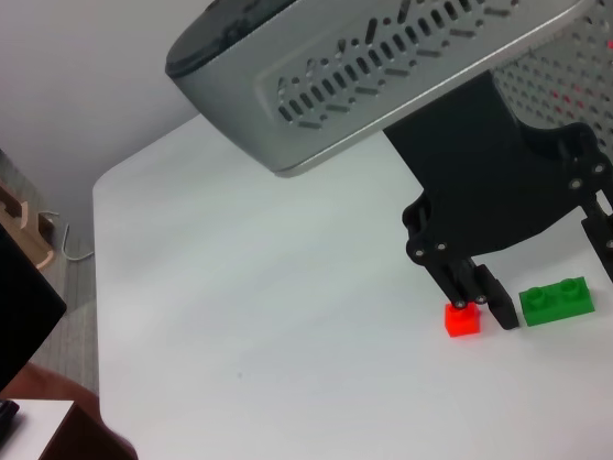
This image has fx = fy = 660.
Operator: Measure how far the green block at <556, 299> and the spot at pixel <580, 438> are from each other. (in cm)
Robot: 7.0 centimeters
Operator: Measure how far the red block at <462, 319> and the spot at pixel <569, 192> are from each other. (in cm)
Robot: 10.8 centimeters
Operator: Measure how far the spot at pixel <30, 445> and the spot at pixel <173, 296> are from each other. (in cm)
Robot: 41.7 centimeters
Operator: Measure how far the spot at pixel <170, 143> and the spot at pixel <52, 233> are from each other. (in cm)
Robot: 218.9 centimeters
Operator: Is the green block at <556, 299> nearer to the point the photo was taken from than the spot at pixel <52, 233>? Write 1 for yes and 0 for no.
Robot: 1
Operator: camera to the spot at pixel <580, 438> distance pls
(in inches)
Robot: 10.7 inches
